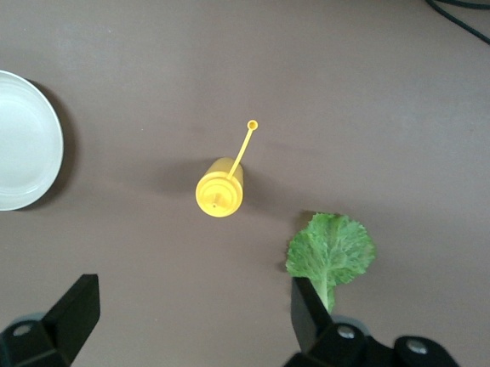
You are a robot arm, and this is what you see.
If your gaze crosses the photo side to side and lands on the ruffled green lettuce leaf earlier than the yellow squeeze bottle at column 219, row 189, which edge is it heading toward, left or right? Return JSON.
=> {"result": "left"}
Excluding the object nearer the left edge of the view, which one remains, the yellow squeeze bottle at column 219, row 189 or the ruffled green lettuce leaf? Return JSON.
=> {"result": "the ruffled green lettuce leaf"}
